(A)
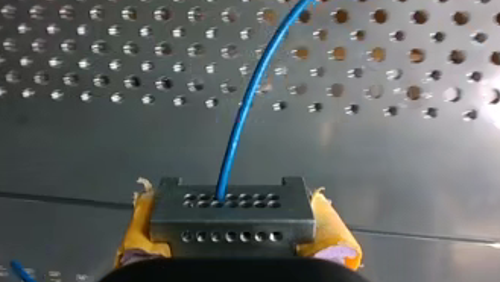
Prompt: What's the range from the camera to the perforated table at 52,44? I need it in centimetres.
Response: 27.7

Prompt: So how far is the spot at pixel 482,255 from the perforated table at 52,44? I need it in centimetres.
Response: 28.0

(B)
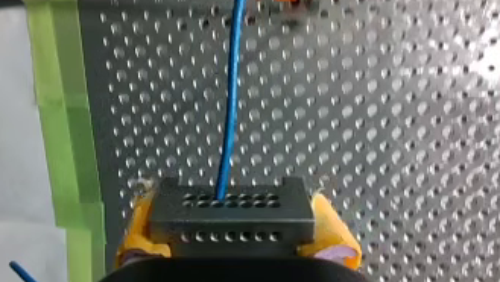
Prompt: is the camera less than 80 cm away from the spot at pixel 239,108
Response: Yes

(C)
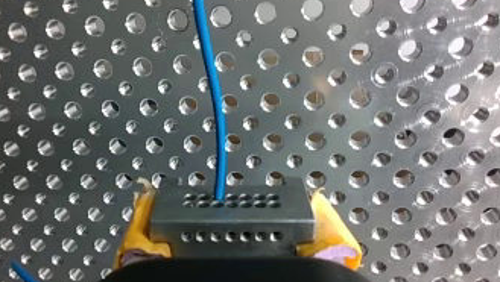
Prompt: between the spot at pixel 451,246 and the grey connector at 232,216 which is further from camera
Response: spot at pixel 451,246

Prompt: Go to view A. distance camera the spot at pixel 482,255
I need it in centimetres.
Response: 26.2

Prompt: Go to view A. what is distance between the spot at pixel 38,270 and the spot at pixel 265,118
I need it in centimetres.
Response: 18.8

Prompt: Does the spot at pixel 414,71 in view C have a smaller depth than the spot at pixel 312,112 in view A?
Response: Yes

